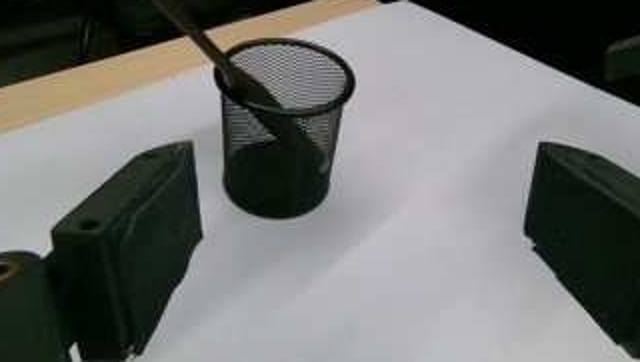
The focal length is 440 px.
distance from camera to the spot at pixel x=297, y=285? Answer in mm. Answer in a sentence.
From the lens, the spot at pixel x=297, y=285 is about 283 mm away.
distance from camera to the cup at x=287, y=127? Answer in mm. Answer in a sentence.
From the lens, the cup at x=287, y=127 is about 260 mm away.
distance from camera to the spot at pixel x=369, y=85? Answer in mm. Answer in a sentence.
From the lens, the spot at pixel x=369, y=85 is about 464 mm away.
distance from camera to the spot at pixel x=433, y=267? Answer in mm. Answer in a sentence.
From the lens, the spot at pixel x=433, y=267 is about 305 mm away.
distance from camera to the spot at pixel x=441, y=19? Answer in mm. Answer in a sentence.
From the lens, the spot at pixel x=441, y=19 is about 617 mm away.
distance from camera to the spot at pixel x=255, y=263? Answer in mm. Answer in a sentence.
From the lens, the spot at pixel x=255, y=263 is about 292 mm away.
